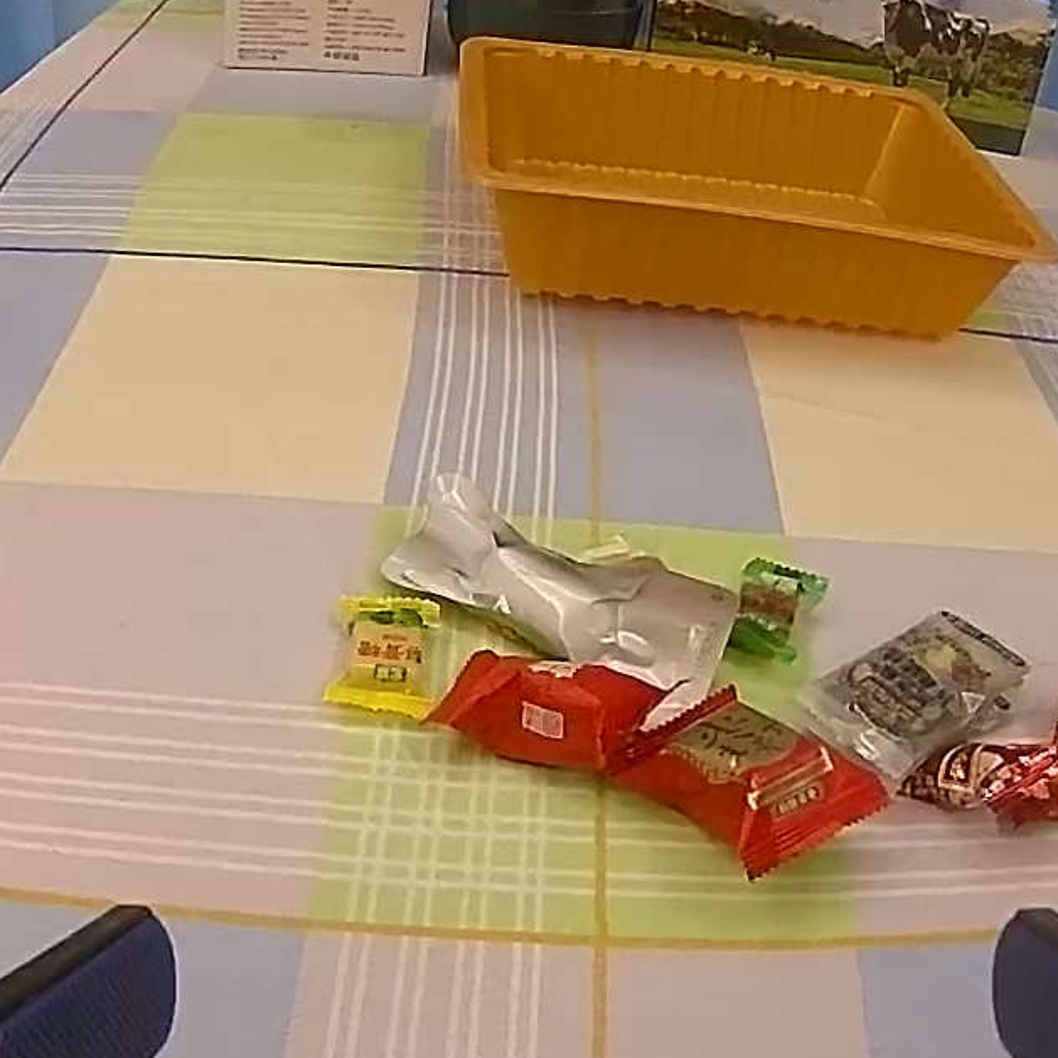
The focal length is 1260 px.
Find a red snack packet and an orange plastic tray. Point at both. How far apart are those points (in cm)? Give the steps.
Red snack packet: pixel (725, 767), depth ≈ 33.4 cm
Orange plastic tray: pixel (669, 226), depth ≈ 51.5 cm
Gap in the image plane ≈ 20.5 cm
Depth gap = 51.5 − 33.4 = 18.1 cm
Distance = √(gap in the image plane² + depth gap²) = √(20.5² + 18.1²) = 27.3 cm
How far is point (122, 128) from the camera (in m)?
0.649
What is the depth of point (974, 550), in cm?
47.5
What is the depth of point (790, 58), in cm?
76.3
